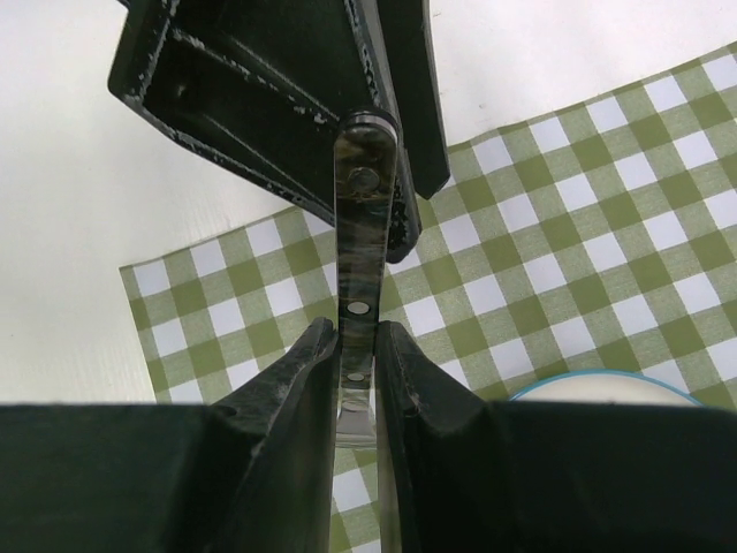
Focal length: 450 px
If I'm looking through this camera, how far away is the surface at [701, 360]? Roughly is fine. Use a full sentence.
The surface at [701, 360] appears at a camera distance of 32 cm.
What's the depth to the surface at [183, 204]? Roughly is fine. Use a full sentence.
In this image, the depth of the surface at [183, 204] is roughly 37 cm.
Say the depth of the surface at [39, 95]. Roughly is fine. Use a full sentence.
The camera sees the surface at [39, 95] at a depth of 40 cm.
closest to cam between the surface at [39, 490] and the surface at [660, 378]? Use a full sentence.
Of the surface at [39, 490] and the surface at [660, 378], the shallower in depth is the surface at [39, 490].
